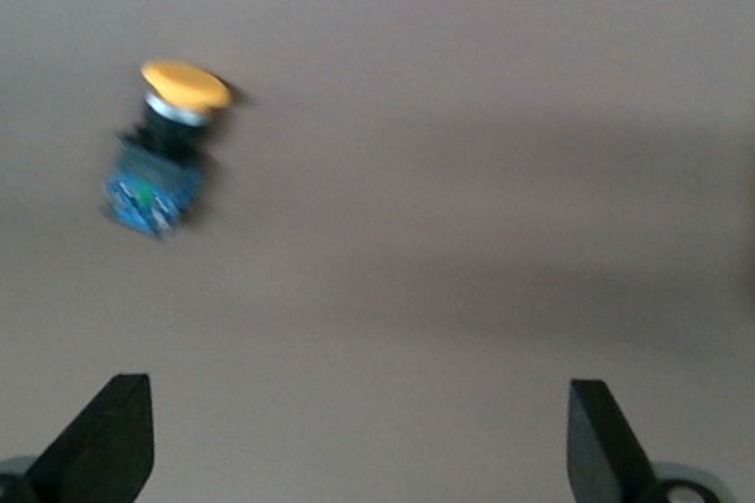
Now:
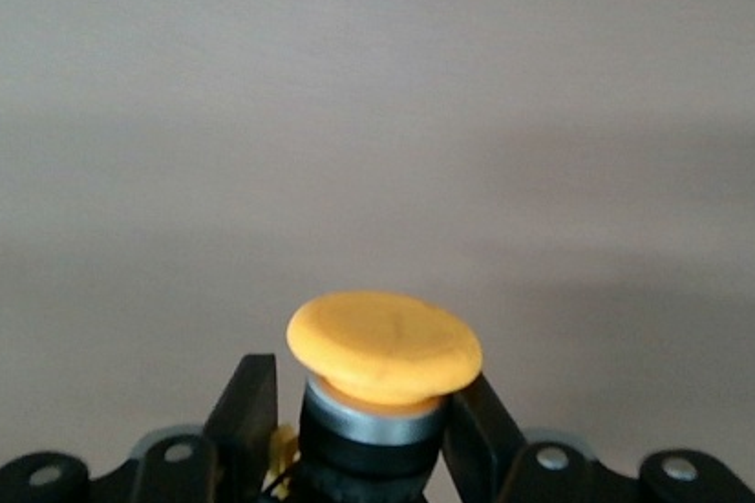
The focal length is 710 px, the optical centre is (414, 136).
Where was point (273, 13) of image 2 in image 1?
out of view
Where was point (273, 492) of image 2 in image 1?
moved
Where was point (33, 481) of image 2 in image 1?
on the gripper
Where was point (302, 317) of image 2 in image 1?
moved
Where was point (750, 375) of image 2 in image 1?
out of view
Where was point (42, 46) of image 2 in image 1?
out of view
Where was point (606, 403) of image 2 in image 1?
out of view
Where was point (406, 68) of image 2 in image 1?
out of view
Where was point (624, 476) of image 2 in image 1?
on the gripper
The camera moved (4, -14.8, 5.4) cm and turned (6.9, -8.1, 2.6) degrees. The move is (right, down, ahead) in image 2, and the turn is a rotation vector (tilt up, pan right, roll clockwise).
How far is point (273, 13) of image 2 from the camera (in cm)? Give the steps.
Match in image 1: out of view, so can't triangulate
Depth by eye ~ 28.1 cm
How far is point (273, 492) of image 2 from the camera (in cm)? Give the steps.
Match in image 1: it moved, so can't triangulate
Depth by eye ~ 13.4 cm
